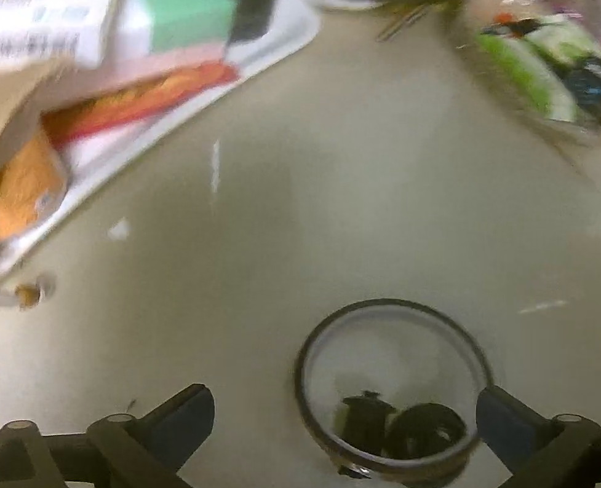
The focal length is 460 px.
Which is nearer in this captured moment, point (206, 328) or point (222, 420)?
point (222, 420)

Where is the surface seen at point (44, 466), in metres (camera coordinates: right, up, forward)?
(-0.050, -0.041, 0.070)

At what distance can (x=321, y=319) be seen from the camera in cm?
22.5

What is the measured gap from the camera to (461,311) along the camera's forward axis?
24.4cm

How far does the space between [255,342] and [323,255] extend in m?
0.061

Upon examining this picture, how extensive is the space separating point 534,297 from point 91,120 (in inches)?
11.44

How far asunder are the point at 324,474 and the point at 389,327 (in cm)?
8.3

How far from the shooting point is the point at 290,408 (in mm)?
199

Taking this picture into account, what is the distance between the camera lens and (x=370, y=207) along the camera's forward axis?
0.267 meters

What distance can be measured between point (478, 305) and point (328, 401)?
0.109 m

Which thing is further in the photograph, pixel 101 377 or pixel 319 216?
pixel 319 216

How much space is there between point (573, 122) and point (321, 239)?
27.0 centimetres

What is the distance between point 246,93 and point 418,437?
0.233 meters

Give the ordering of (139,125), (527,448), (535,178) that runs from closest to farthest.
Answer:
(527,448)
(139,125)
(535,178)

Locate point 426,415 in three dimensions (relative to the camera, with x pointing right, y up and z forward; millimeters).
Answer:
(55, -76, 187)

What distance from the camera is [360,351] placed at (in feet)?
0.723

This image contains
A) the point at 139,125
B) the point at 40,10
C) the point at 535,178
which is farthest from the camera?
the point at 535,178

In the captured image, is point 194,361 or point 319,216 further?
point 319,216

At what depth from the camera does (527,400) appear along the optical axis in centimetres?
22.4

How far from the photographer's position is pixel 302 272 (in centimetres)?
23.6

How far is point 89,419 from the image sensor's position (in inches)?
6.98

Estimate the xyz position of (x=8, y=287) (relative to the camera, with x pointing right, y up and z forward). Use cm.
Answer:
(-14.8, -1.8, 19.6)

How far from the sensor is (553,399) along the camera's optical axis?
8.97 inches
